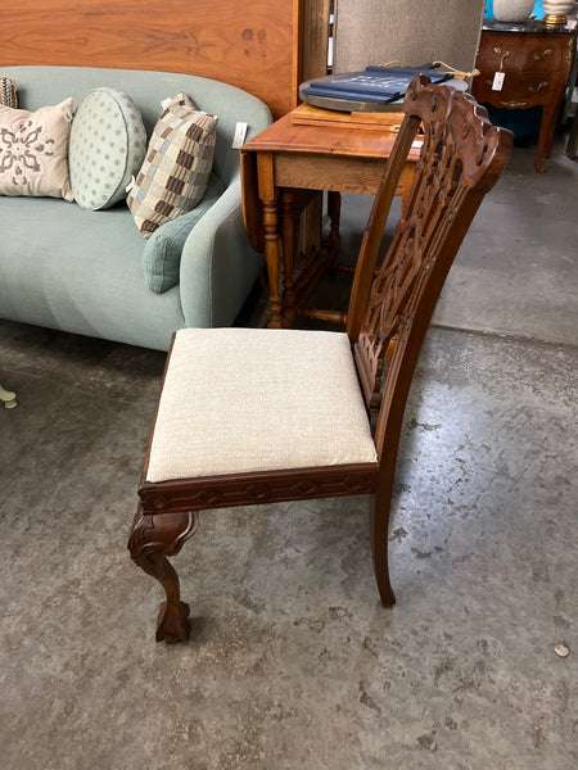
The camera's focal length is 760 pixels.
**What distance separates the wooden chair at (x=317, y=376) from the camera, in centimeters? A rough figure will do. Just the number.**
154

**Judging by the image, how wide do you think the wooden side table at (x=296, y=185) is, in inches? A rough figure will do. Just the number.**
22

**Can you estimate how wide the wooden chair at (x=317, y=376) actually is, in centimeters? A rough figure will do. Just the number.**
44

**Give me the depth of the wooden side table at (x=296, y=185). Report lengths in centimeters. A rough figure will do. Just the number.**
199

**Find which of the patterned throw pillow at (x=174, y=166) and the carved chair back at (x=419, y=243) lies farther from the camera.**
patterned throw pillow

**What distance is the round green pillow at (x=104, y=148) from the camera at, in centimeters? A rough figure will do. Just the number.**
233

